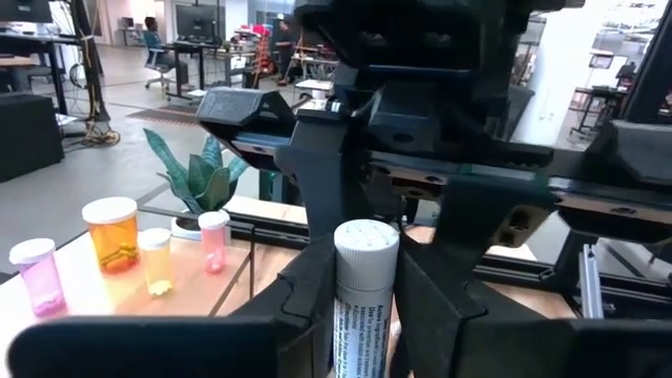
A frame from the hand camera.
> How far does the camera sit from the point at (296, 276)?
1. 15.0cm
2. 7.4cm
2
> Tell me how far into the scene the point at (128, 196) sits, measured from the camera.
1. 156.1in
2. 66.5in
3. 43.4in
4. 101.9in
4
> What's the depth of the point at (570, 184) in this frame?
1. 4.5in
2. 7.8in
1
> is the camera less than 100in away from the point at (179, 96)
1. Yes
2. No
2
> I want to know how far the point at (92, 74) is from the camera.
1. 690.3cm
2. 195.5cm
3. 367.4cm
3
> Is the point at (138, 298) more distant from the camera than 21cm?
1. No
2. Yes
2
